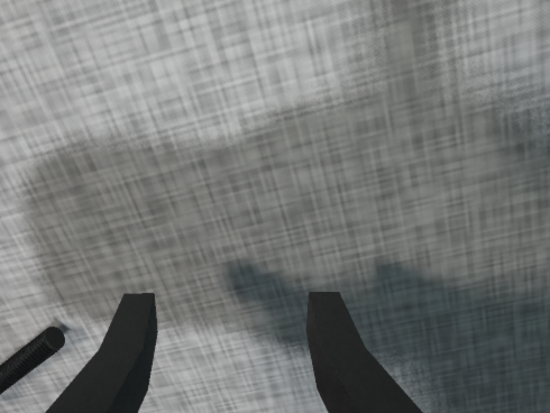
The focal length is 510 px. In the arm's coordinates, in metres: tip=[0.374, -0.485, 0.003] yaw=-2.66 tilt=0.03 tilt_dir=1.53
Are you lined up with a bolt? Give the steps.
Bolt: pixel (6, 375)
Where the gripper would land: (232, 239)
Error right in the image ~ -0.073 m
Error up in the image ~ -0.047 m
Image right, in the arm's axes = (cos(yaw), sin(yaw)) = (cos(-2.66), sin(-2.66)) = (-0.886, -0.463)
Image up, in the arm's axes = (-sin(yaw), cos(yaw)) = (0.463, -0.886)
Move = error right * image right + error up * image up = -0.073 * (-0.886, -0.463) + (-0.047) * (0.463, -0.886) = (0.043, 0.075) m
New position = tip + move = (0.374, -0.485) + (0.043, 0.075) = (0.417, -0.410) m
Length of the move = sqrt(0.043**2 + 0.075**2) = 0.086 m
Lined up (within 0.02 m)? 0.086 >= 0.02, so no
